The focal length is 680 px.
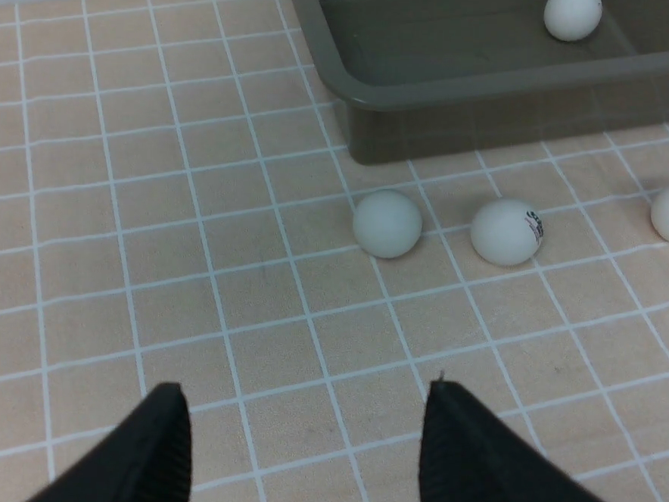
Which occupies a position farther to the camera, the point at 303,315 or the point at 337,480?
the point at 303,315

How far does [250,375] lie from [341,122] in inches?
6.91

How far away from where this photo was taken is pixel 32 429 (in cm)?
32.7

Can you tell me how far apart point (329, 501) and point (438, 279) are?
144mm

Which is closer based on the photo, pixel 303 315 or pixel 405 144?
pixel 303 315

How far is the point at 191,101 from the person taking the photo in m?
0.46

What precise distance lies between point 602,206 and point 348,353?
200mm

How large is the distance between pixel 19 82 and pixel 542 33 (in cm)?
38.6

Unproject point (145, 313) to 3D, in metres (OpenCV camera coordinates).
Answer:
(-0.104, 0.034, 0.369)

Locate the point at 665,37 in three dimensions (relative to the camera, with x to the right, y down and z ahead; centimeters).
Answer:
(23.6, -15.3, 50.9)

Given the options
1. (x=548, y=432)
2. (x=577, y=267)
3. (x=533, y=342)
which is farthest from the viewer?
(x=577, y=267)

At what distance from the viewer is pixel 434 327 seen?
0.39m

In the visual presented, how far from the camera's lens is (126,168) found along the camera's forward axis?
1.387 feet

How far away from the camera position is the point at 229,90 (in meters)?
0.47

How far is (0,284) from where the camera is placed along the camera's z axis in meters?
0.37

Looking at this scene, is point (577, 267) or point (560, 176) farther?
point (560, 176)

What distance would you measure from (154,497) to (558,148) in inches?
17.12

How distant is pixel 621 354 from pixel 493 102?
0.16m

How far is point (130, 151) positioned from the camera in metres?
0.43

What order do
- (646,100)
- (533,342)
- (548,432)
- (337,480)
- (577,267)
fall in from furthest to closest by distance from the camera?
(646,100) → (577,267) → (533,342) → (548,432) → (337,480)

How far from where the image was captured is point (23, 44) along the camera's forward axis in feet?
1.55

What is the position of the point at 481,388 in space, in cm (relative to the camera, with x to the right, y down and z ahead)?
(7.8, 7.3, 36.9)

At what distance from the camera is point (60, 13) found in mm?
493
